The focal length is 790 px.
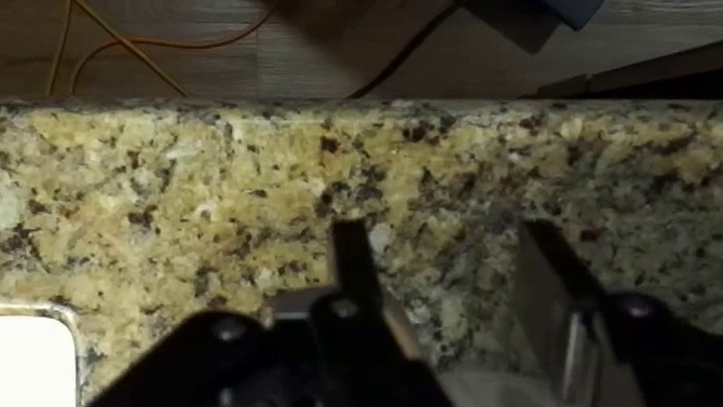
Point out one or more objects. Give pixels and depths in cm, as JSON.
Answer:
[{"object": "granite counter", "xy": [215, 187], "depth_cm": 33.4}]

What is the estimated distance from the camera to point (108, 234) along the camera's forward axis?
1.095ft

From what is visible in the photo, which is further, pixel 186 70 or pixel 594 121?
pixel 186 70

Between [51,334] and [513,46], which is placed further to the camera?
[513,46]

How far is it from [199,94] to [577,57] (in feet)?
1.864

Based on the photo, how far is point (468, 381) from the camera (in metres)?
0.322

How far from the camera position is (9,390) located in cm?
49.9

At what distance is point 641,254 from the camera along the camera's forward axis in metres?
0.343

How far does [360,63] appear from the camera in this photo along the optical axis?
1.190 meters

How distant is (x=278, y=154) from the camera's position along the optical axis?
1.096 ft

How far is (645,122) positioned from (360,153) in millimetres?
119

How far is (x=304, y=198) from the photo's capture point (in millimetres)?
336

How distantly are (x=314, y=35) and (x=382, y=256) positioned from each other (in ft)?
2.927

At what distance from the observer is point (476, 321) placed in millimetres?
343

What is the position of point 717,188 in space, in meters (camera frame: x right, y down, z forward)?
(0.148, -0.006, 0.342)

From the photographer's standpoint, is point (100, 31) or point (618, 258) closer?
point (618, 258)

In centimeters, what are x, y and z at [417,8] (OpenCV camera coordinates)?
(8.1, -29.2, 118.7)

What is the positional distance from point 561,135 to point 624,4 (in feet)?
3.108
